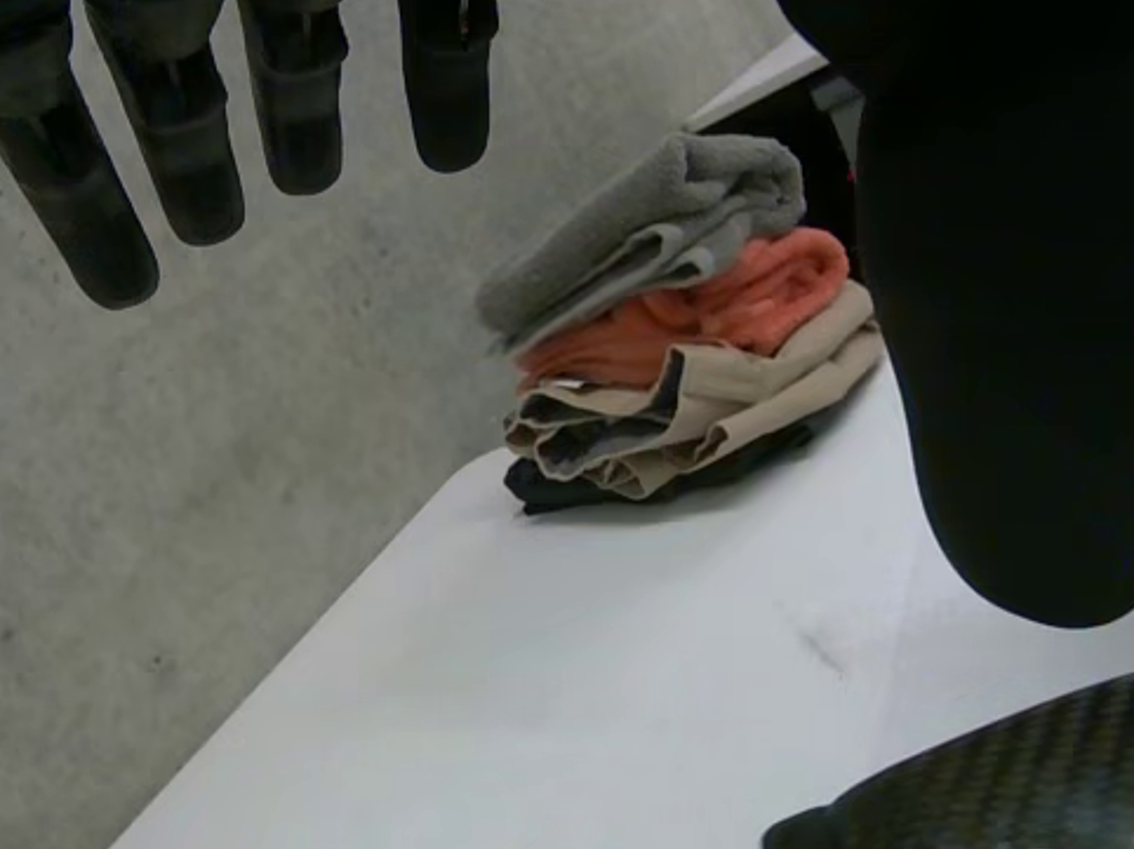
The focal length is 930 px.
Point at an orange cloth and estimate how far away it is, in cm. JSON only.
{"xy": [782, 283], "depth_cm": 63.4}
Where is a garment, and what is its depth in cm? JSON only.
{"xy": [542, 495], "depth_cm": 74.4}
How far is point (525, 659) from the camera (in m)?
0.584
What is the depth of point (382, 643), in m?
0.729
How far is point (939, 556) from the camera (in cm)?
46.1
